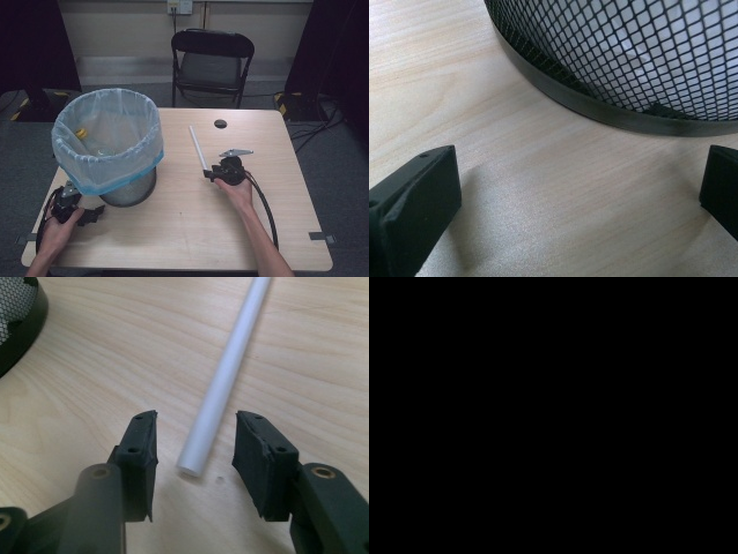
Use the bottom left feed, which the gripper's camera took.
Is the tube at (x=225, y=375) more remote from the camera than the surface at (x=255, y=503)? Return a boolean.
true
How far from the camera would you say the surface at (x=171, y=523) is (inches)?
roughly 4.4 in
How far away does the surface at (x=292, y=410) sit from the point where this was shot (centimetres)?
roughly 13.2 cm
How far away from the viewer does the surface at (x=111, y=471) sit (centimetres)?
roughly 6.7 cm
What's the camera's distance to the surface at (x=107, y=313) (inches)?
roughly 8.2 in
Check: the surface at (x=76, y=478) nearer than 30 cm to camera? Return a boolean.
true
